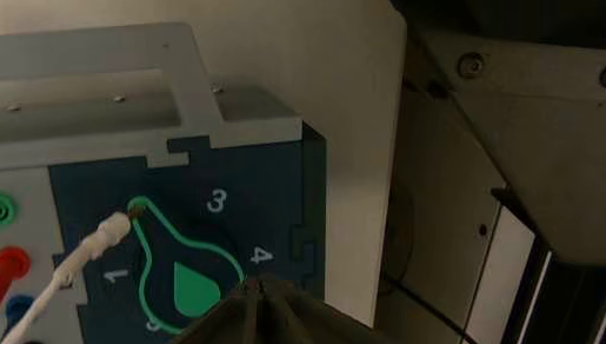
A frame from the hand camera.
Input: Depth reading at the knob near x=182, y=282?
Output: It's 0.19 m away.
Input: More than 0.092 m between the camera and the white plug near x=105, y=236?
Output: Yes.
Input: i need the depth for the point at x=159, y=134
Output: I'd say 0.19 m.
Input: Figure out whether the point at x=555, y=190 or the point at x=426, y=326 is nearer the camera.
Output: It looks like the point at x=555, y=190 is nearer.
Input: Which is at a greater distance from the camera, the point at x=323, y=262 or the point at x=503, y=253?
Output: Looks like the point at x=503, y=253.
